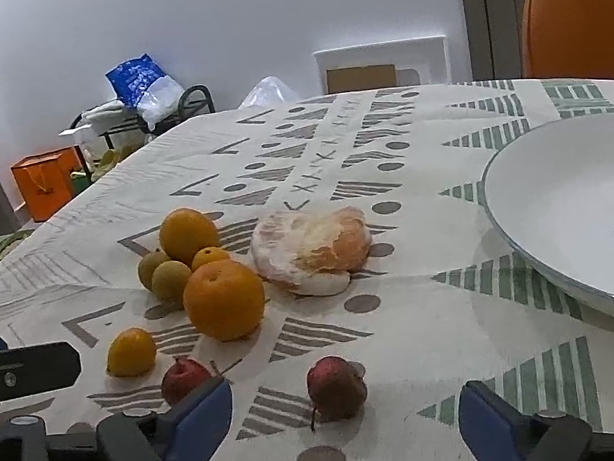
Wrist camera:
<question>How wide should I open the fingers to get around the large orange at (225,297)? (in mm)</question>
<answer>42 mm</answer>
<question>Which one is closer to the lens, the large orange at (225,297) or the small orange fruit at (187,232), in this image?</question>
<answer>the large orange</answer>
